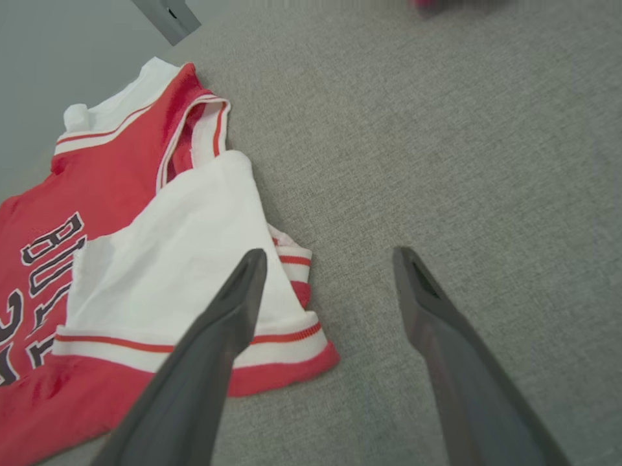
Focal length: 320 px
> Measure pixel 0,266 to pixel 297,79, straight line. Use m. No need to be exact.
0.30 meters
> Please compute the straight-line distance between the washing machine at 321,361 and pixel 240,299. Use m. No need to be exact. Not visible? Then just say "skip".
skip
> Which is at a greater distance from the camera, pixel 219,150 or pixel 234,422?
pixel 219,150
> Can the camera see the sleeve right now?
yes
